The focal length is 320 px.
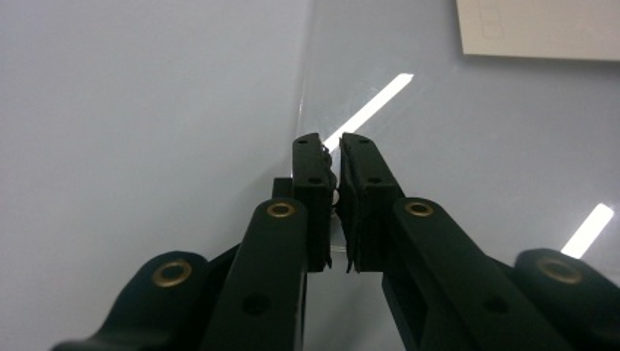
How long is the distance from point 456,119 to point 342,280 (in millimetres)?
82

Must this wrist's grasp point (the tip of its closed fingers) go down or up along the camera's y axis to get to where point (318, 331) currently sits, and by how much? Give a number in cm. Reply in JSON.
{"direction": "down", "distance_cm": 5.3}

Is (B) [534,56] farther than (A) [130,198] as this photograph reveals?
Yes

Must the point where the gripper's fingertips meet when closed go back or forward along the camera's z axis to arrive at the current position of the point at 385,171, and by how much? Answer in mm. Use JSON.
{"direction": "back", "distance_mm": 21}

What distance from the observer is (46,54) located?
141 millimetres

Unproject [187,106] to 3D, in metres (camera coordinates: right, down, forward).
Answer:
(-0.051, -0.029, 0.131)

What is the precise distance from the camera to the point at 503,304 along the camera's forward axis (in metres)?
0.052

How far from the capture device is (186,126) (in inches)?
5.00

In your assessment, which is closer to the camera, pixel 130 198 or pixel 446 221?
pixel 446 221

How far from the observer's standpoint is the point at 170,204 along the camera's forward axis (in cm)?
11.3

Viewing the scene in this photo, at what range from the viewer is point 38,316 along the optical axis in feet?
0.319

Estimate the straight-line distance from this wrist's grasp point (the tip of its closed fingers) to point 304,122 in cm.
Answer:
2.6

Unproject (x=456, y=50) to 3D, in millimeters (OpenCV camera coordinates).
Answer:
(69, -59, 149)

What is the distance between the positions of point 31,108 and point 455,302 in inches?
6.49

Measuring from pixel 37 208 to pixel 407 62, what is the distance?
15.8 centimetres

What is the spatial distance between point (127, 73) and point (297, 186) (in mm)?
106

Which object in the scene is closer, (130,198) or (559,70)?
(130,198)

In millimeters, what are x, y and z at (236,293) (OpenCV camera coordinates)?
(-13, 20, 55)

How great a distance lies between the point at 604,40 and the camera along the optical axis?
154 mm

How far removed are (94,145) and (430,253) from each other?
0.126m

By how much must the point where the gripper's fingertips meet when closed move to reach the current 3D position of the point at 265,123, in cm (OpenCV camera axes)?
(-2.3, -1.6, 2.1)

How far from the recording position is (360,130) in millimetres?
118

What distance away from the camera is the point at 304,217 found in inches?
2.93

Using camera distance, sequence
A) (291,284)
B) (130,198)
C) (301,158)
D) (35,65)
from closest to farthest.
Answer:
(291,284), (301,158), (130,198), (35,65)

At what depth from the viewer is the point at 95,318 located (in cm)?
9.7

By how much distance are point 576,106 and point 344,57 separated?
103 mm

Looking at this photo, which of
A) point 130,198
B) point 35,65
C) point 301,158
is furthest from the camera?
point 35,65
